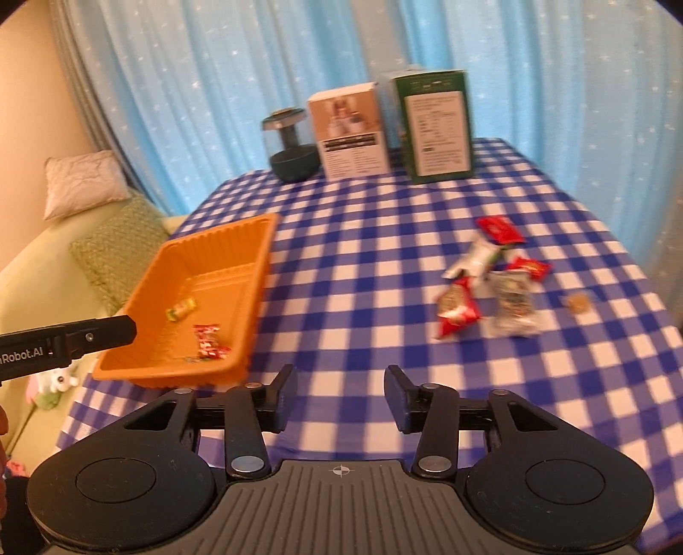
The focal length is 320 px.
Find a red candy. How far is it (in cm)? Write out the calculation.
Pixel: (456, 307)
Opposite edges: (437, 311), (474, 300)
Apparent span = √((474 − 437)² + (311 − 300)²) = 39 px
Physical span ≈ 3.8 cm
Distance from the camera = focal length × physical span ÷ apparent span = 320 × 3.8 ÷ 39 = 31.2 cm
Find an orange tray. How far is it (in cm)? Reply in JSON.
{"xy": [221, 267], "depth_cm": 48.8}
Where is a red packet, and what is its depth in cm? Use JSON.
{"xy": [537, 268], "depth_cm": 31.8}
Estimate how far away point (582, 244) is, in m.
0.345
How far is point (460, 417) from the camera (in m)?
0.084
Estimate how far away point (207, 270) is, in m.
0.492
